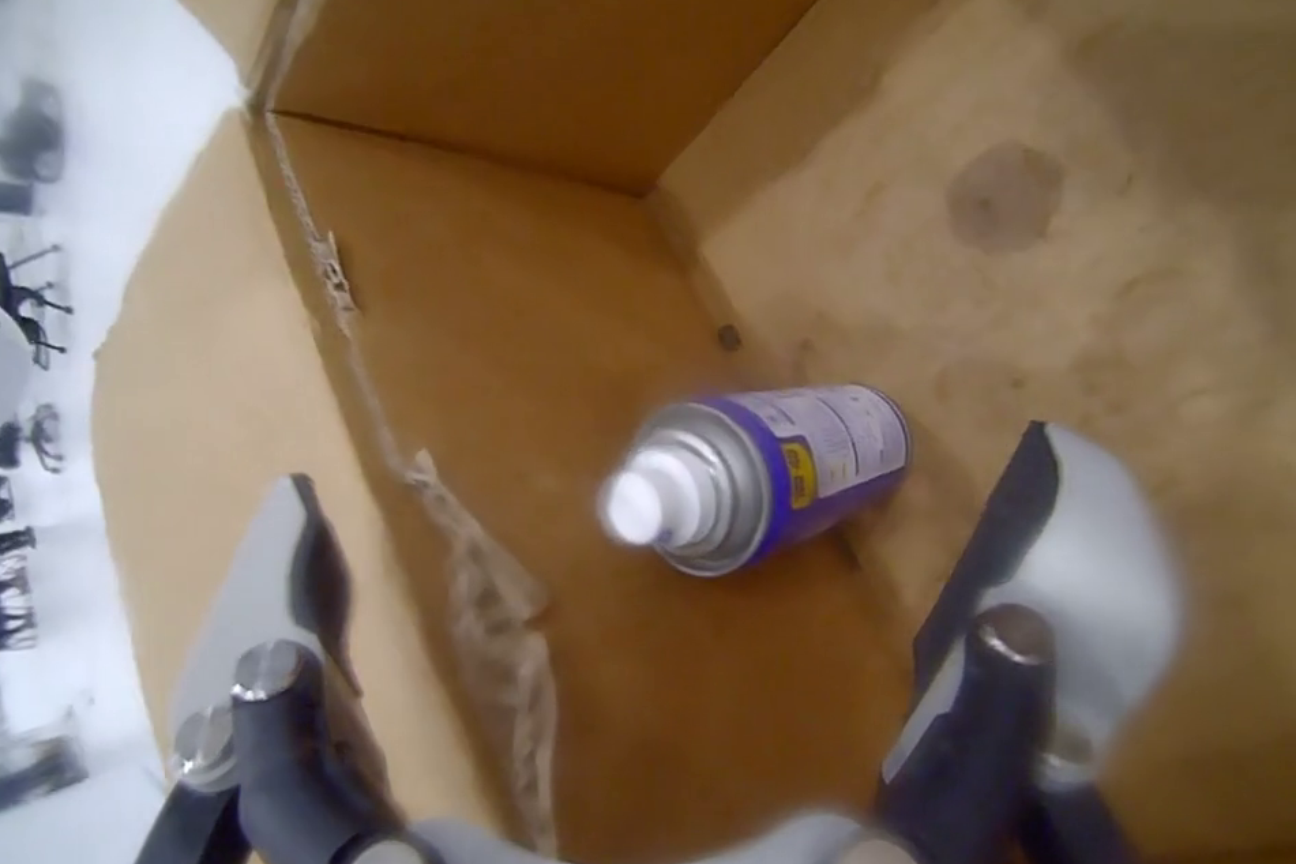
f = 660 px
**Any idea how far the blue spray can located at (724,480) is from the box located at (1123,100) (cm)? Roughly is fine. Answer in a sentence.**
The distance from the blue spray can located at (724,480) to the box located at (1123,100) is 15 centimeters.

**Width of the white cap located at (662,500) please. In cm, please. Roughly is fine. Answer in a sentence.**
To fit around the white cap located at (662,500), the fingers should spread 3 centimeters.

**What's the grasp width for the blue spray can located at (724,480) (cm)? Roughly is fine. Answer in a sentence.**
In reality, the blue spray can located at (724,480) is 4 centimeters wide.

